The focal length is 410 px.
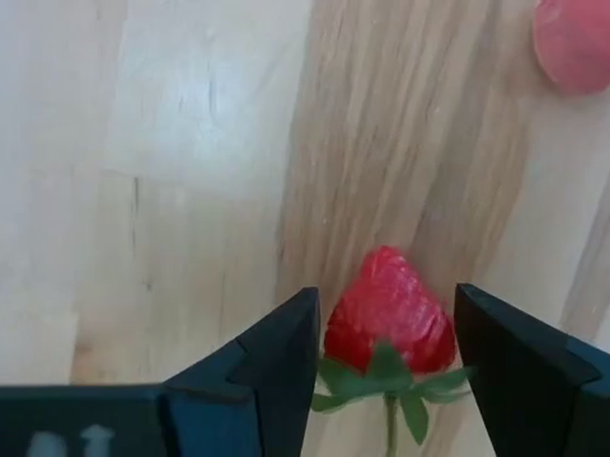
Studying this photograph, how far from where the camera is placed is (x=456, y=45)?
10.1 centimetres

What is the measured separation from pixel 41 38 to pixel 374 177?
9.0cm

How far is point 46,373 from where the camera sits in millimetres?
123

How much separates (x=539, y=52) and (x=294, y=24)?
62 mm

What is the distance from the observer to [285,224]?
11.1 centimetres

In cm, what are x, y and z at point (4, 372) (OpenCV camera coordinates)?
(-8.4, 4.1, 12.4)

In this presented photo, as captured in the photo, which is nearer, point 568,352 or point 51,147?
point 568,352

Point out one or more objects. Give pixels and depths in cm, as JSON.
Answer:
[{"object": "red strawberry", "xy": [389, 315], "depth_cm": 9.5}]

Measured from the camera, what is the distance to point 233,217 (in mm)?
112

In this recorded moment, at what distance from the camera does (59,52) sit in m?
0.109

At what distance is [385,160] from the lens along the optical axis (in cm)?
10.7

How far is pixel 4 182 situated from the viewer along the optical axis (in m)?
0.115

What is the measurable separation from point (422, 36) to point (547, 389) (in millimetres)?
85

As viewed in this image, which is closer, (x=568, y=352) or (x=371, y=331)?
(x=568, y=352)

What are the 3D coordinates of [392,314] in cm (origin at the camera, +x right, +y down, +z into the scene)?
(2.1, 2.0, 9.5)

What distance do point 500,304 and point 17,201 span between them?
12.4cm

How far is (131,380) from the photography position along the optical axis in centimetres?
12.1

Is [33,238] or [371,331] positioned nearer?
[371,331]
